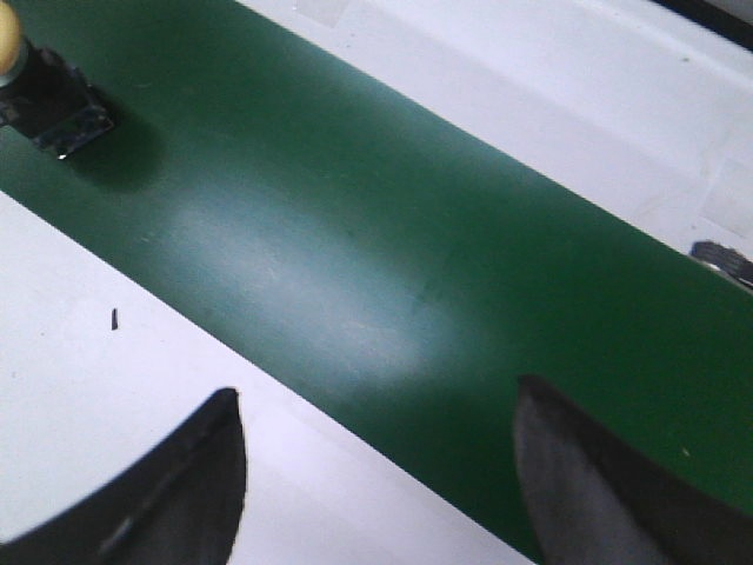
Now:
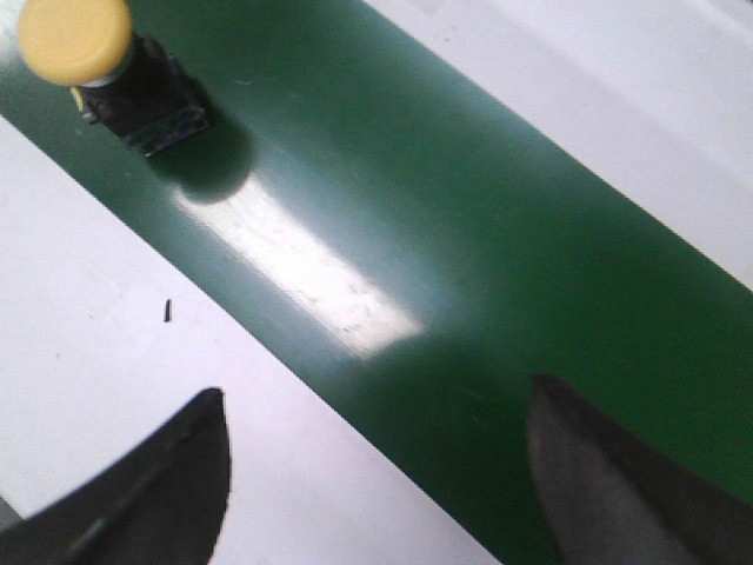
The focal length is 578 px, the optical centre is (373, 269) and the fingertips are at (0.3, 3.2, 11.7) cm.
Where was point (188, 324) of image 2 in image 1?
[135, 328]
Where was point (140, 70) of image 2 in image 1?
[36, 73]
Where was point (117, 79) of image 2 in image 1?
[12, 81]
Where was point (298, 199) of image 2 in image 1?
[213, 190]
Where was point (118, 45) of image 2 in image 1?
[9, 48]
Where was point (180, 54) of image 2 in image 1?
[81, 65]
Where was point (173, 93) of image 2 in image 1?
[71, 92]
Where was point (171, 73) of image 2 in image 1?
[69, 77]
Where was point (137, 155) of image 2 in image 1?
[50, 157]
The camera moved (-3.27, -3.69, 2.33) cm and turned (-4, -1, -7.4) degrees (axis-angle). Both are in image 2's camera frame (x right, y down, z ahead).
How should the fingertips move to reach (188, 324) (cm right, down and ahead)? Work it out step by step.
Same point in image 1: (135, 328)
Lens distortion: small
With the camera's turn undone = (135, 328) rotated by (4, 1, 7.4) degrees = (144, 257)
Shift in y = 257 − 324 = -67 px
Pixels from centre = 257 − 269 = -12 px
Depth = (focal length × move down − pixels from centre × move ahead) / shift = (578 × (-3.69) − (-12) × 2.33) / (-67) = (-2132.82 − (-27.96)) / (-67) = -2104.86 / (-67) = 31.4 cm
Right of the camera = (x − centre x) × depth / focal length = (188 − 373) × 31.4 / 578 = -10.1 cm
Down from the camera = (y − centre y) × depth / focal length = (324 − 269) × 31.4 / 578 = 3.0 cm
From the fingertips = (right, down, depth) − fingertips = (-10.1, 3.0, 31.4) − (0.3, 3.2, 11.7) = (-10.4, -0.2, 19.7) cm
Between the fingers? no
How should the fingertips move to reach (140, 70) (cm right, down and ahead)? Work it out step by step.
Same point in image 1: (36, 73)
Lens distortion: small
With the camera's turn undone = (36, 73) rotated by (4, 1, 7.4) degrees = (71, -13)
Shift in y = -13 − 70 = -83 px
Pixels from centre = -13 − 269 = -282 px
Depth = (focal length × move down − pixels from centre × move ahead) / shift = (578 × (-3.69) − (-282) × 2.33) / (-83) = (-2132.82 − (-657.06)) / (-83) = -1475.76 / (-83) = 17.8 cm
Right of the camera ≈ -7.0 cm
Down from the camera ≈ -6.0 cm
From the fingertips = (right, down, depth) − fingertips = (-7.0, -6.0, 17.8) − (0.3, 3.2, 11.7) = (-7.3, -9.2, 6.1) cm
Between the fingers? no
